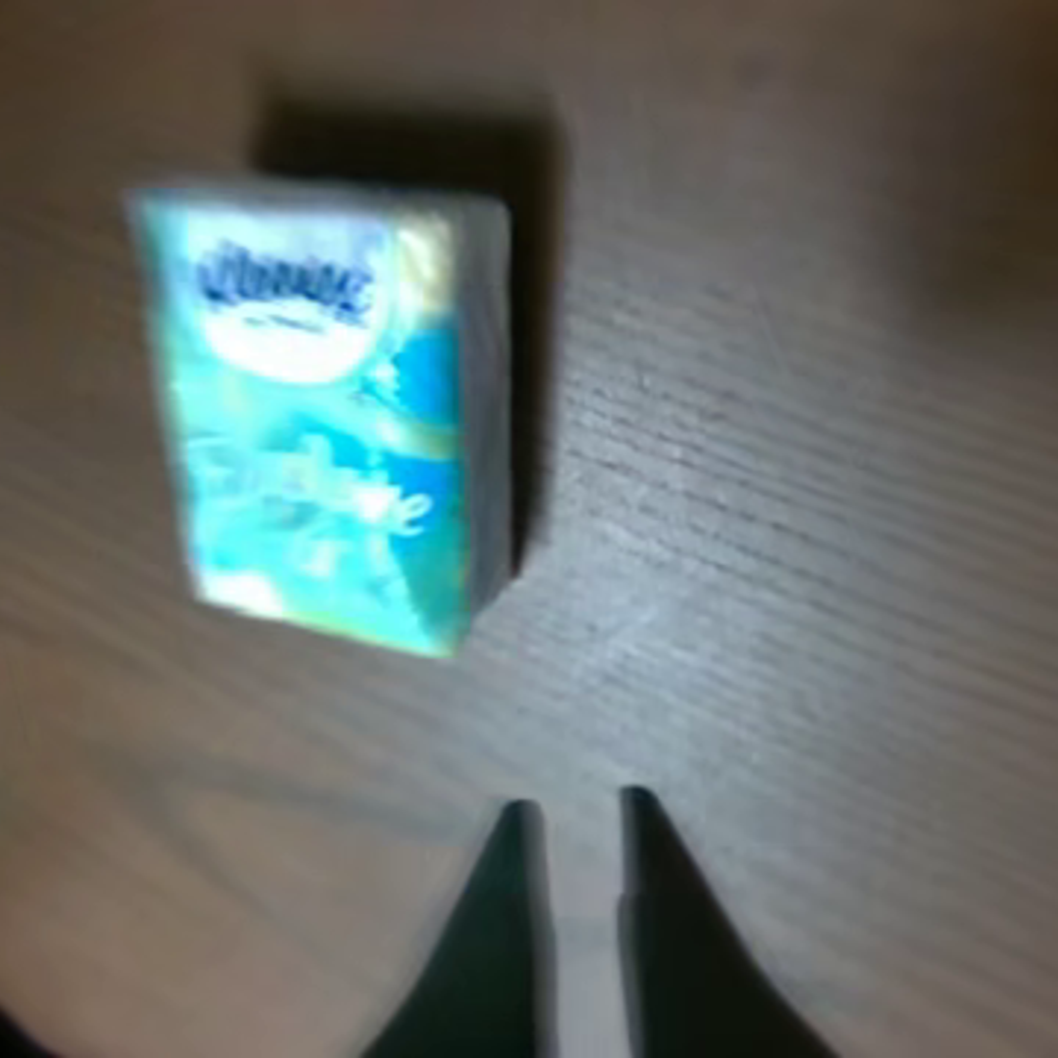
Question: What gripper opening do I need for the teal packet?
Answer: 6 cm

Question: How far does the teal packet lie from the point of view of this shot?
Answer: 14 cm

